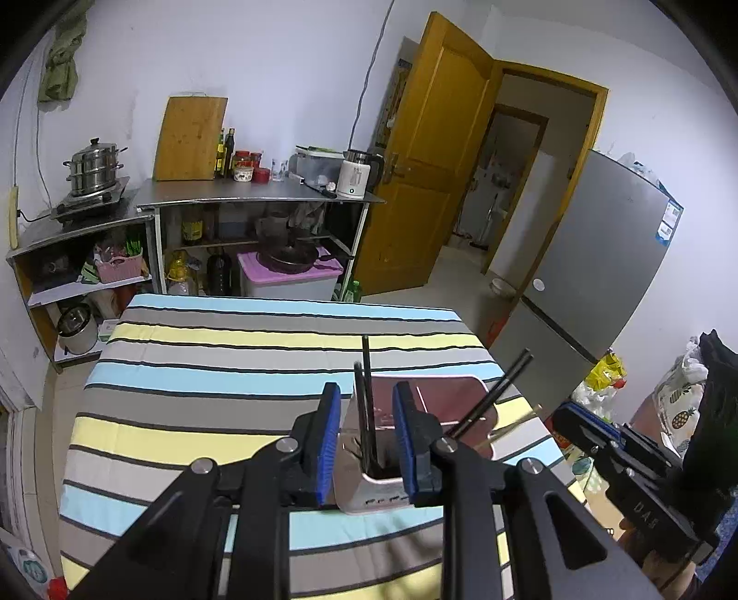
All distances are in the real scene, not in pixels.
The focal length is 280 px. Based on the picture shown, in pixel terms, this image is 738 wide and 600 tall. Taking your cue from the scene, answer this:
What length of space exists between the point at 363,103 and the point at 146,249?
143.8 cm

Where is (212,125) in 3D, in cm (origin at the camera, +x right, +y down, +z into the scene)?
(-72.5, -91.5, 97.9)

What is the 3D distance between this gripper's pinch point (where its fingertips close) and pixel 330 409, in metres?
0.034

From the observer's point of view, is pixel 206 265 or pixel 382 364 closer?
pixel 382 364

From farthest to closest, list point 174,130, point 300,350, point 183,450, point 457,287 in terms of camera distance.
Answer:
point 457,287 → point 174,130 → point 300,350 → point 183,450

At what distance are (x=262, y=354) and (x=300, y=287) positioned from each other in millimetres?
1028

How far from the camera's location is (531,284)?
3.627 ft

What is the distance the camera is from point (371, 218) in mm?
1559

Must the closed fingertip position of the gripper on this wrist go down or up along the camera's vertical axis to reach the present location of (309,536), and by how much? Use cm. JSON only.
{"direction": "down", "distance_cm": 19.5}

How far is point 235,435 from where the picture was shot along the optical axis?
11.76 inches

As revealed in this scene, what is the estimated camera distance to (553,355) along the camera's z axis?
41.58 inches

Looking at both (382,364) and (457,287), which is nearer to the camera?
(382,364)

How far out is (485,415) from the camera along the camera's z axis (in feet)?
0.884

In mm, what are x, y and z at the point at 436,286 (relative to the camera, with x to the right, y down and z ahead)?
(618, -264, 2393)

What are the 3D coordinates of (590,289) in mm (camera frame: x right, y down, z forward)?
(914, -113, 880)

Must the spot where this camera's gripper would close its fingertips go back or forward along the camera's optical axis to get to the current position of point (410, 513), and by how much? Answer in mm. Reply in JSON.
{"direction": "forward", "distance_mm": 146}

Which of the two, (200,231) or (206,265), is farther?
(206,265)

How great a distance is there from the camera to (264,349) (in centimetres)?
42.9

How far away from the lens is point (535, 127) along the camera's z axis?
85.40 inches

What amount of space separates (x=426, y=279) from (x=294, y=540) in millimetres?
2237

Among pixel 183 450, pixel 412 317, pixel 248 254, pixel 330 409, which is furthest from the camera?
pixel 248 254

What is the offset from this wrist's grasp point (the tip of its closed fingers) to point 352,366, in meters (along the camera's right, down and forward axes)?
(-0.019, 0.043, 0.319)

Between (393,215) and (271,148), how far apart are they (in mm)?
820

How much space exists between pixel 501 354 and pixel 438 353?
0.926 meters

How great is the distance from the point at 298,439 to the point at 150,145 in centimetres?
154.6

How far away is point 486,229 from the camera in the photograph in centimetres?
363.2

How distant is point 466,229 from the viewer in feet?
11.753
